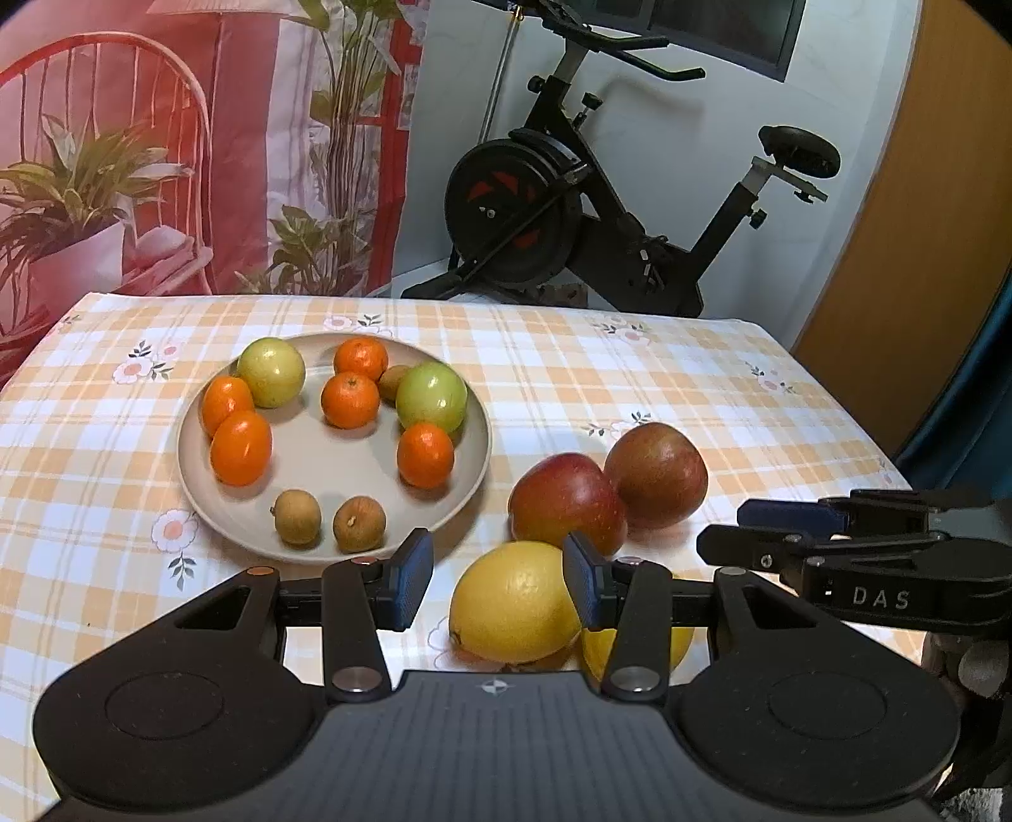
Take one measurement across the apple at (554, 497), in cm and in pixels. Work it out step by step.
Real span ≈ 6.0 cm
Opposite edges: (512, 490), (625, 510)
Span in pixels = √((625 − 512)² + (510 − 490)²) = 115 px
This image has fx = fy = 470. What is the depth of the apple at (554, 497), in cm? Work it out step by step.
Depth = focal length × real span / span in pixels = 470 × 6.0 / 115 = 24.5 cm
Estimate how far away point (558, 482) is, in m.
0.232
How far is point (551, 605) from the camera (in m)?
0.190
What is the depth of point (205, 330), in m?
0.364
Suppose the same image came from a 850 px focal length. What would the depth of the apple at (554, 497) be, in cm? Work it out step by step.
Depth = focal length × real span / span in pixels = 850 × 6.0 / 115 = 44.3 cm
